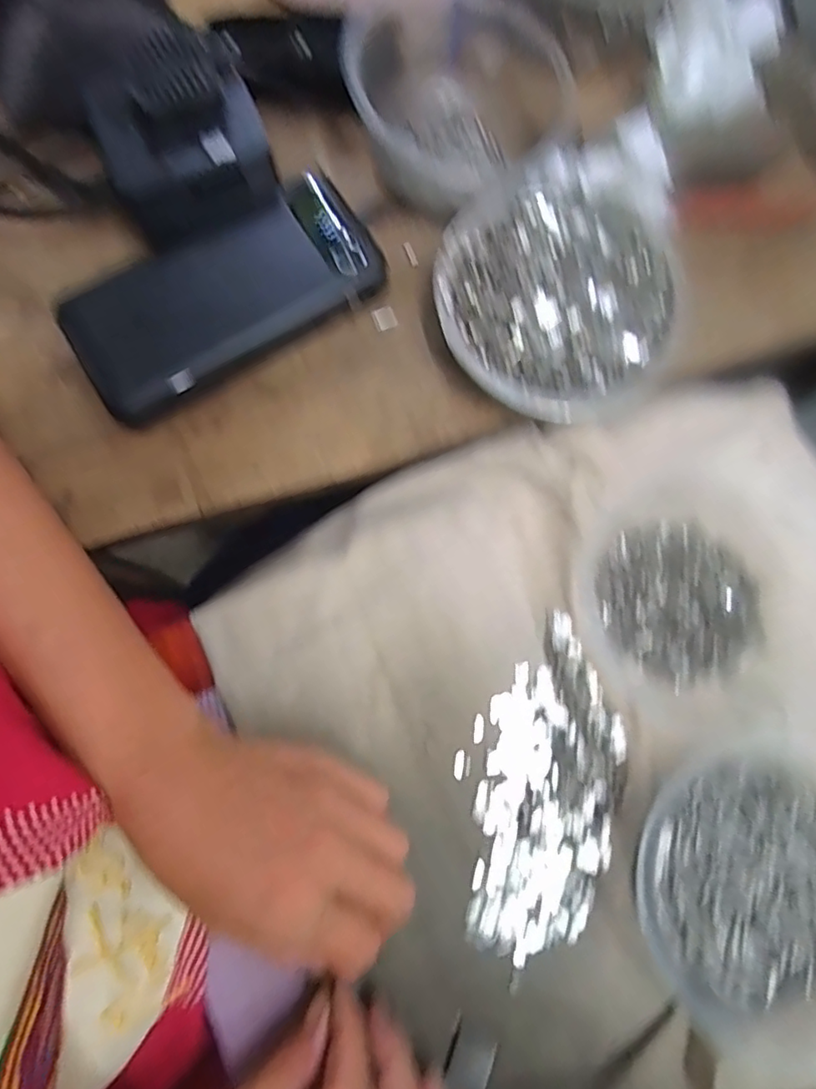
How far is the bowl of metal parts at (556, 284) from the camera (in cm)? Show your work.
Edges: (556, 148), (556, 424)
Physical size: about 14.1 cm
Apparent size = 424 - 148 = 276 px
Focal length: about 580 px
Depth = focal length * physical size / apparent size = 580 * 14.1 / 276 = 29.6 cm
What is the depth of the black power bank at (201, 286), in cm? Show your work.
Edges: (86, 375), (361, 221)
Physical size: about 16.2 cm
Apparent size = sqrt((361 - 86)^2 + (375 - 221)^2) = 315 px
Depth = focal length * physical size / apparent size = 580 * 16.2 / 315 = 29.8 cm
